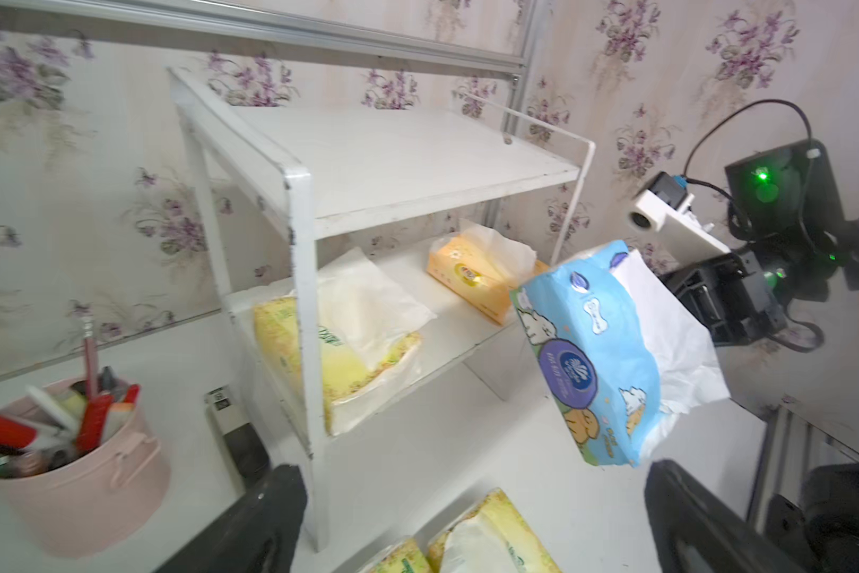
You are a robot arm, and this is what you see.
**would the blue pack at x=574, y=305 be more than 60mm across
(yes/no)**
Yes

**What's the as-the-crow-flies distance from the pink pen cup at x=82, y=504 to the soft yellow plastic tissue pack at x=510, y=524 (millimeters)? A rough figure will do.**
360

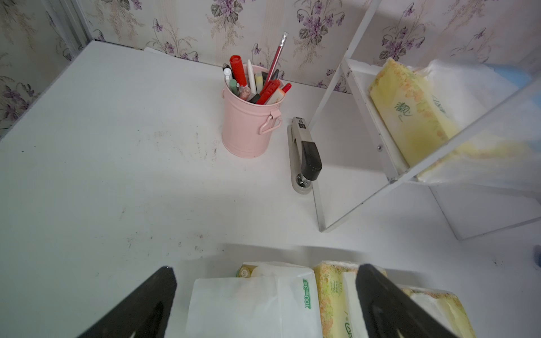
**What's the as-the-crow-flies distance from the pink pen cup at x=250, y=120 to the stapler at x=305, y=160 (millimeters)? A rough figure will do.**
104

